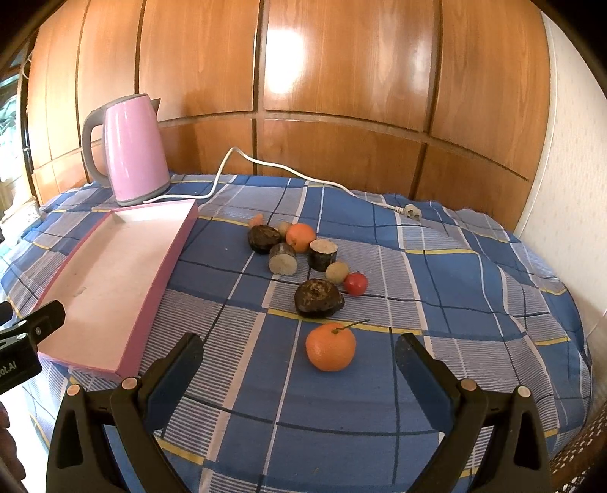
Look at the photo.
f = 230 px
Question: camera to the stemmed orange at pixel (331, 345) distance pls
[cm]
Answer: About 16.2 centimetres from the camera.

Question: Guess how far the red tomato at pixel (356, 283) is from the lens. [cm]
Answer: 23.7 centimetres, roughly.

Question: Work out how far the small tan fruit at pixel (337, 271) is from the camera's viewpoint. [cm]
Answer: Roughly 24.8 centimetres from the viewpoint.

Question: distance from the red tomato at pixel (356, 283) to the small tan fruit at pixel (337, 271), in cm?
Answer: Close to 2.5 centimetres.

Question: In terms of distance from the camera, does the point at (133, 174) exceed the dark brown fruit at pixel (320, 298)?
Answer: Yep.

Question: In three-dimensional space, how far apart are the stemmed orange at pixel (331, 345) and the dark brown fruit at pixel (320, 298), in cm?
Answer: approx 5.6 centimetres

